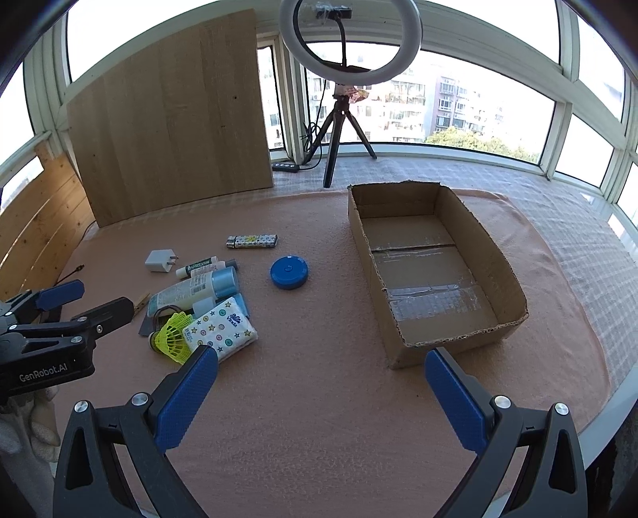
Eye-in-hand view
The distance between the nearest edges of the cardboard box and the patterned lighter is 112 mm.
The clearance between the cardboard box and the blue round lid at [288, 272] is 66 mm.
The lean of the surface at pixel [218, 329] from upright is 76°.
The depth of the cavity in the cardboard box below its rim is 60 mm.
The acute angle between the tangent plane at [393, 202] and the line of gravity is 10°.
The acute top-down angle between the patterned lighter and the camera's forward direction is 82°.
